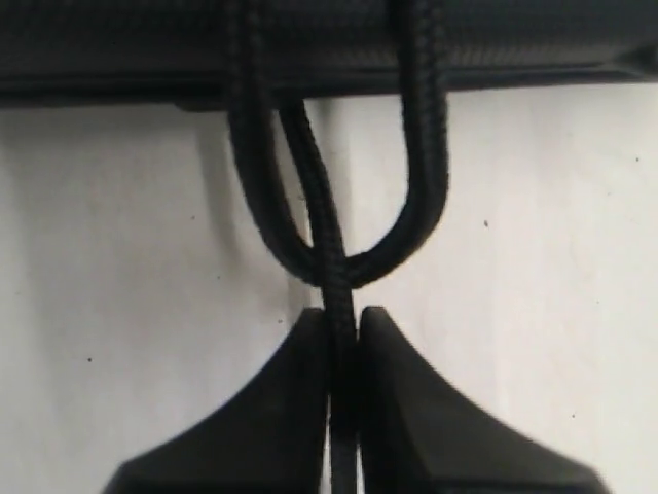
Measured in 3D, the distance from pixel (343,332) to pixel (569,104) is 0.113 meters.
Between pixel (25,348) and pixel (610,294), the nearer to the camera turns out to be pixel (25,348).
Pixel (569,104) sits 0.164 meters from the camera.
